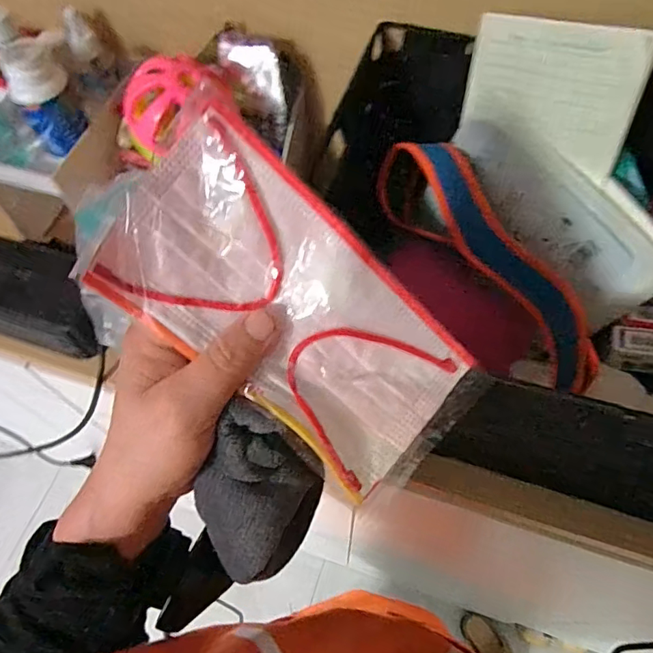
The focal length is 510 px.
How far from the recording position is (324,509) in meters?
1.238

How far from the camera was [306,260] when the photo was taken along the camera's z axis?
0.764ft

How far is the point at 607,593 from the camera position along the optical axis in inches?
40.71

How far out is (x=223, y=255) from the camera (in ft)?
0.763

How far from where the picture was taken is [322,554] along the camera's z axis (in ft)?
4.063

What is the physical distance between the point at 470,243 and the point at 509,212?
40 mm

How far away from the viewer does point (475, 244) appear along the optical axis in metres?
0.433

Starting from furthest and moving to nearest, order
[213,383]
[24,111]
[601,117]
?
[24,111] > [601,117] > [213,383]

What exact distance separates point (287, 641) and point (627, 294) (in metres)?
0.356

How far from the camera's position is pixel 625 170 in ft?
1.361

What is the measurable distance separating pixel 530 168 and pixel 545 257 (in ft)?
0.234

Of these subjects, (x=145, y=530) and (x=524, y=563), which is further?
(x=524, y=563)

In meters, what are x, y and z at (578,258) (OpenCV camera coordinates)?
(0.201, -0.053, 0.420)

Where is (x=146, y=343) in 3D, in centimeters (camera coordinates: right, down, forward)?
(-8.2, 0.8, 22.9)

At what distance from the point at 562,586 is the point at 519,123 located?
1064 millimetres

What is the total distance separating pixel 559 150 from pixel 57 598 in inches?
17.74

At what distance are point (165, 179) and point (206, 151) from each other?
0.021 meters

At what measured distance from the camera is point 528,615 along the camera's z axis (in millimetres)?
1116

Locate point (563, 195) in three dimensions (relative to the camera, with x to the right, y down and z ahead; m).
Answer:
(0.184, -0.101, 0.412)

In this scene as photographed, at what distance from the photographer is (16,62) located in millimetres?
429

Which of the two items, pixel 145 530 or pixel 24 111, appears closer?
pixel 145 530

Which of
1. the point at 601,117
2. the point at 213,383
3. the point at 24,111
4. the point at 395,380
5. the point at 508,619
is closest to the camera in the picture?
the point at 213,383

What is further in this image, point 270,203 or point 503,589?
point 503,589
